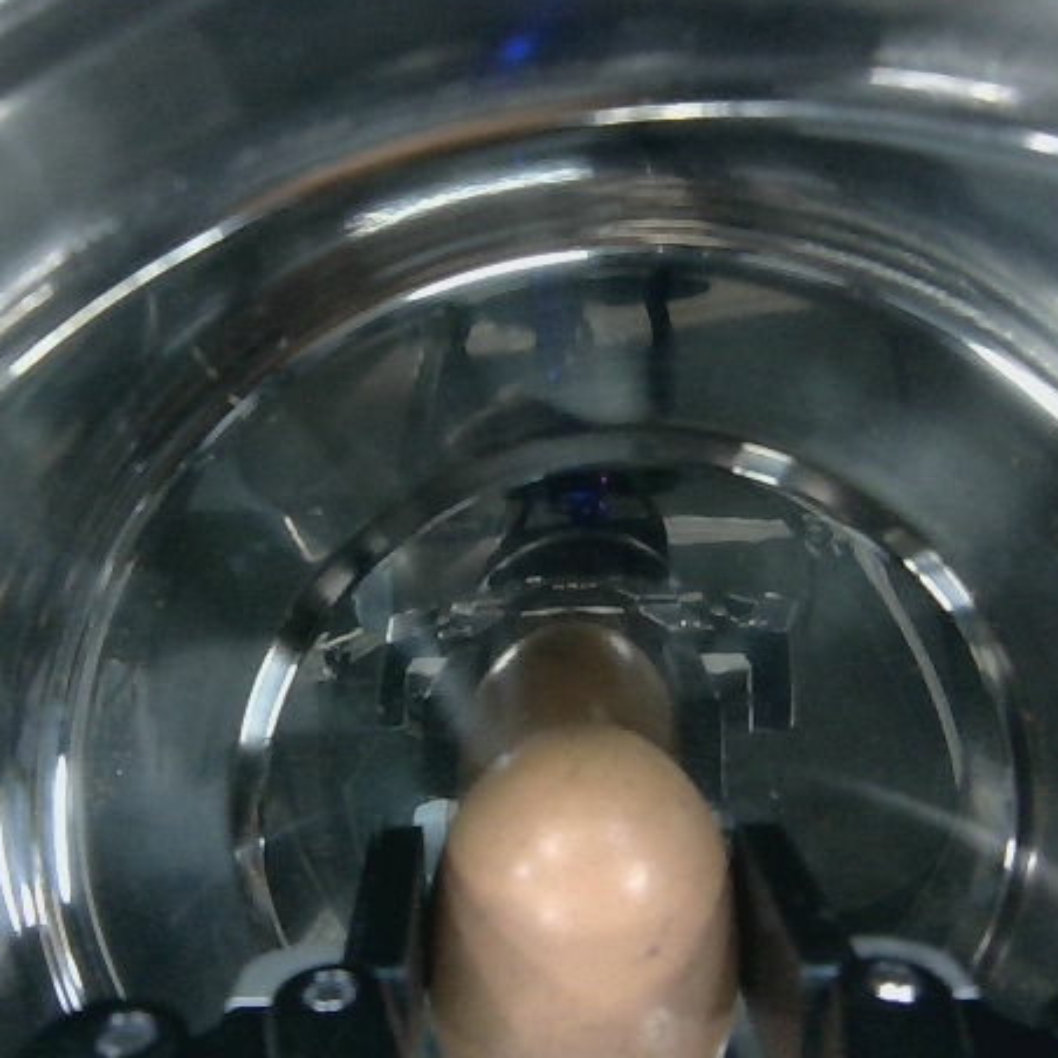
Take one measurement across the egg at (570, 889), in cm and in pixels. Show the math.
Actual size: about 3.7 cm
Edges: (436, 889), (731, 889)
Size in the image = 731 - 436 = 295 px
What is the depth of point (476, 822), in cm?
13.6
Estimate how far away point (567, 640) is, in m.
0.18
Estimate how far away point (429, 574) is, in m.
0.18
